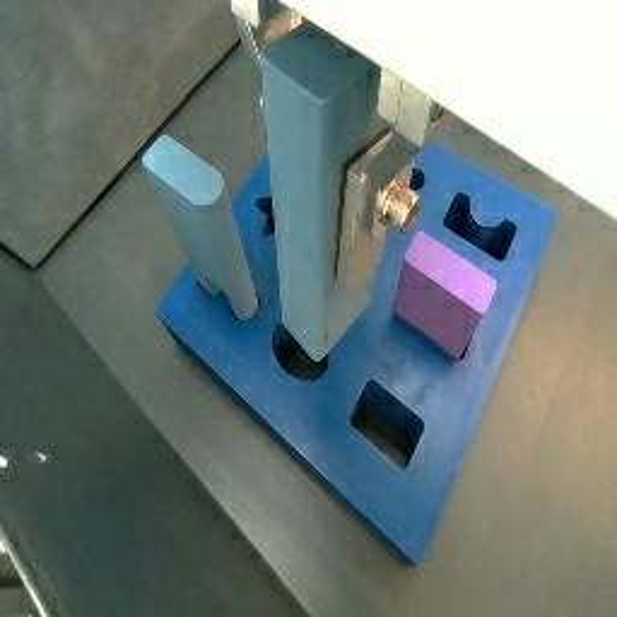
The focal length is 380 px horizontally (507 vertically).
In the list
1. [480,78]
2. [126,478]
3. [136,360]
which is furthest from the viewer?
[136,360]

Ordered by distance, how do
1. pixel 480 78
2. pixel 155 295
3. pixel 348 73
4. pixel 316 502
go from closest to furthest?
pixel 480 78 < pixel 348 73 < pixel 316 502 < pixel 155 295

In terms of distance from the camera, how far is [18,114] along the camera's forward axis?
0.360 meters

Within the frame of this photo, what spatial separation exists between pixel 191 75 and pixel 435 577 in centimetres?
45.4

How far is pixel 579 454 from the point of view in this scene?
0.276m

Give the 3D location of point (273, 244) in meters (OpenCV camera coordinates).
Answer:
(-0.022, -0.040, 0.304)

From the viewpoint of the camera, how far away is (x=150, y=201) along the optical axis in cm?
39.9

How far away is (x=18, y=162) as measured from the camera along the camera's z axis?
14.24 inches

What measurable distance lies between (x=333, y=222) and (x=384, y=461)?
151mm

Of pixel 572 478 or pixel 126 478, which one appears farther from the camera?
pixel 572 478

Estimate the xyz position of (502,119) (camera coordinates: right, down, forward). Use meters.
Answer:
(0.034, -0.024, 0.063)

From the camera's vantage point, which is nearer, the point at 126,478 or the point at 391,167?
the point at 391,167

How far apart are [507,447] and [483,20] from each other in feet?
0.908

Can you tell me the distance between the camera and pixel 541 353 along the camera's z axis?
0.999ft

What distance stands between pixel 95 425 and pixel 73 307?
148 millimetres

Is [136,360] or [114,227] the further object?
[114,227]

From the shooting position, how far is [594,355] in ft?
0.986

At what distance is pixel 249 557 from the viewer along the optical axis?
0.261m

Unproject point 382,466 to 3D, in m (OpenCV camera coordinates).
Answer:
(0.051, 0.074, 0.238)

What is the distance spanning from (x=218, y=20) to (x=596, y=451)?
503 mm

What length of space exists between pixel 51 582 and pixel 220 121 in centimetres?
37.3

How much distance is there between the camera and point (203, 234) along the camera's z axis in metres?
0.218

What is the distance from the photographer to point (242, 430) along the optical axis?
0.304 meters
